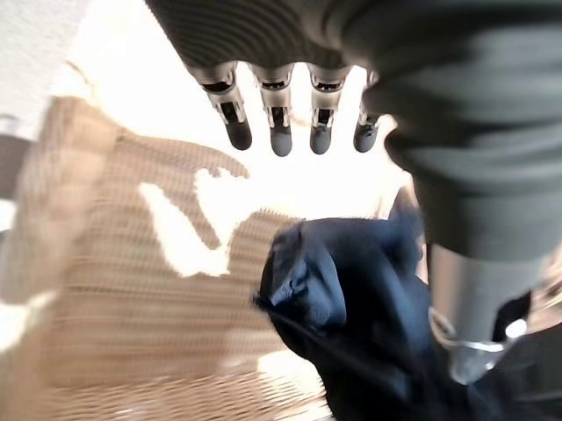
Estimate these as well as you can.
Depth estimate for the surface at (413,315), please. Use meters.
Roughly 0.115 m.
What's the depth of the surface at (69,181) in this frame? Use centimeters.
Roughly 17.5 cm.
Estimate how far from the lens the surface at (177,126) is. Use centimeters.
Roughly 22.4 cm.
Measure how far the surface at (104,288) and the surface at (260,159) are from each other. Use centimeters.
Roughly 17.1 cm.
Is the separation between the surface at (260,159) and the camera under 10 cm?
Nope.
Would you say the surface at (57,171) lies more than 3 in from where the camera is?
Yep.
